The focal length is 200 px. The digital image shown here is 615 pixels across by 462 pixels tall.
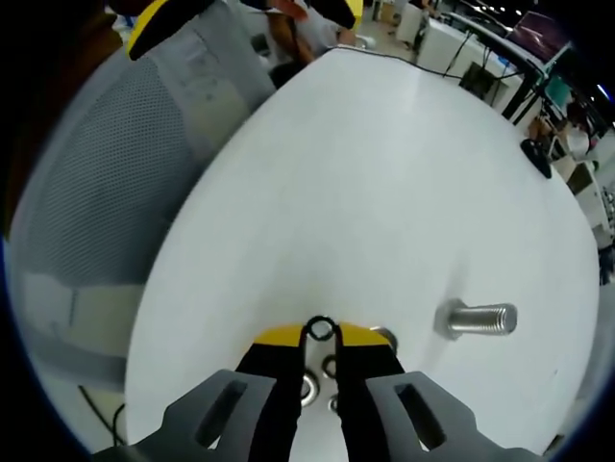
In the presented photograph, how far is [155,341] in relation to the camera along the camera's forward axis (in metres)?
0.120

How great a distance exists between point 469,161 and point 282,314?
0.252 m

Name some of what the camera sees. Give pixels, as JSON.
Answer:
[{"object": "small dark ring", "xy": [319, 330]}]

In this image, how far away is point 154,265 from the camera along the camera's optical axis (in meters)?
0.143

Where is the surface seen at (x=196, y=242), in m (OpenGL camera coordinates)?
(-0.097, -0.005, -0.148)

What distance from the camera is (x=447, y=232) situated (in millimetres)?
149

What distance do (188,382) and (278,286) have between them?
0.384 ft

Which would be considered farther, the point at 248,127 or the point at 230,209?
the point at 248,127

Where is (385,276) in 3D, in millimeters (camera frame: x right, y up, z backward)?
(51, -29, -139)

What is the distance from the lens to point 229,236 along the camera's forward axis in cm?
14.9

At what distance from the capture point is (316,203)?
0.157 metres

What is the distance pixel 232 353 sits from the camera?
0.121 m

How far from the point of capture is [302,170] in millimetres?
168

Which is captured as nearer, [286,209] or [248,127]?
[286,209]

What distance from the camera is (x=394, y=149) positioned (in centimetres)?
17.7

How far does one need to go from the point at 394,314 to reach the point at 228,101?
0.265 meters

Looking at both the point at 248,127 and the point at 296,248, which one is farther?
the point at 248,127

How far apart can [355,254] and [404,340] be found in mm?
74
